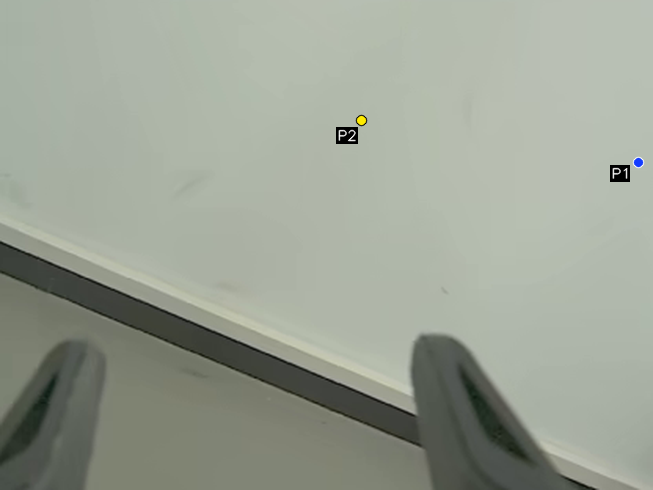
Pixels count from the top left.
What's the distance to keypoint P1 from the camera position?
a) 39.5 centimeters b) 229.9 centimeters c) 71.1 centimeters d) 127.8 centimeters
c) 71.1 centimeters
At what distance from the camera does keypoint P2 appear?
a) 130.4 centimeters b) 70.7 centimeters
b) 70.7 centimeters
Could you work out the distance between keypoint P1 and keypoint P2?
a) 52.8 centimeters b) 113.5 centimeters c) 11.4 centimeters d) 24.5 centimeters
d) 24.5 centimeters
